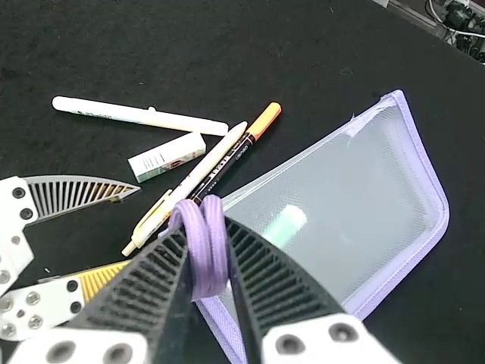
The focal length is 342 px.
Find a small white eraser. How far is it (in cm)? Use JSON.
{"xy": [166, 157], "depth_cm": 26.9}
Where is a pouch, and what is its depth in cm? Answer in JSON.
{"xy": [356, 196], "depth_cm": 28.6}
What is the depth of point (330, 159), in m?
0.296
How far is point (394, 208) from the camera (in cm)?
28.6
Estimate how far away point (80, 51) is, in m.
0.317
